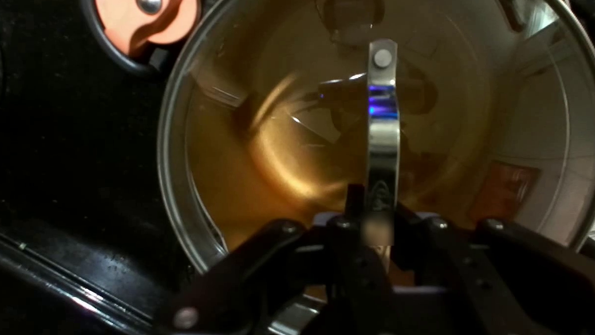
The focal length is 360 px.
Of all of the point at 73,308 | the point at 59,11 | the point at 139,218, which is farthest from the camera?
the point at 73,308

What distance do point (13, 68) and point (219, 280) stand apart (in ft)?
1.303

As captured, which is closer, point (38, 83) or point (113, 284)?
point (38, 83)

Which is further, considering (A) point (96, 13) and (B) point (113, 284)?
(B) point (113, 284)

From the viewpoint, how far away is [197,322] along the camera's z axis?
0.272ft

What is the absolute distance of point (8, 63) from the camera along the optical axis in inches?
14.25

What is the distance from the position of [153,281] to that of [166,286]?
17 mm

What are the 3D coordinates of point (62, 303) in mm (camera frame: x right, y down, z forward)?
(-290, 168, 446)

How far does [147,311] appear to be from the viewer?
0.454 m

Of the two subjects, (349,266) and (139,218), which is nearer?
(349,266)

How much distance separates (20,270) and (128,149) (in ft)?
0.734

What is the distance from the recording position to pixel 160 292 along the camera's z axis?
0.442 meters

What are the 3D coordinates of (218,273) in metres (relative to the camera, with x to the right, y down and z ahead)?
(-0.022, 0.029, 0.100)

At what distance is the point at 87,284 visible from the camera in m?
0.448

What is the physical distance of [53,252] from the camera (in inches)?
17.22

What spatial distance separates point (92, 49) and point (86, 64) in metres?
0.016

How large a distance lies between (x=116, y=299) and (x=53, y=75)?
27.3 cm

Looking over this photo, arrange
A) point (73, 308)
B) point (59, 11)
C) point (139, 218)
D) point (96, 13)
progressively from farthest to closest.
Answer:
point (73, 308) > point (139, 218) > point (59, 11) > point (96, 13)

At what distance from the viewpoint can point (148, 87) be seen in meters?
0.355

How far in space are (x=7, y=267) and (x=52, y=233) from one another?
0.077 metres

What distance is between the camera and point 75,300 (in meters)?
0.446

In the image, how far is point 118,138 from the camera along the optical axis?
1.240ft

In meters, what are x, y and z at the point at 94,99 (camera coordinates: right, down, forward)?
(-0.205, -0.068, 0.366)
